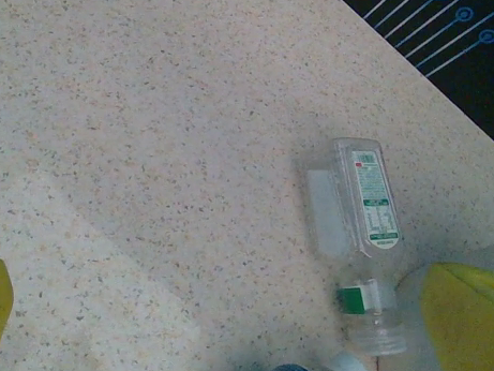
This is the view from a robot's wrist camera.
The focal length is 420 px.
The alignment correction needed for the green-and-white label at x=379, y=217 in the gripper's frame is 127 mm right and 133 mm down.
